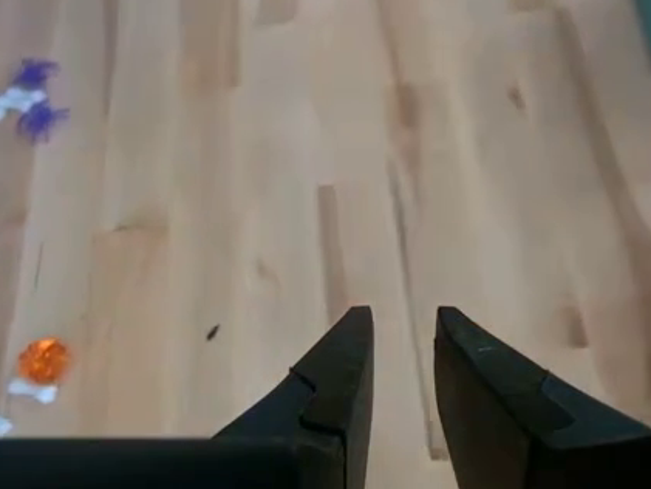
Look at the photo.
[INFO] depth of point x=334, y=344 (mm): 85
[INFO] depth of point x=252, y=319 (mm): 274
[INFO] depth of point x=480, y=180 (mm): 286
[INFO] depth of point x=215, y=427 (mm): 256
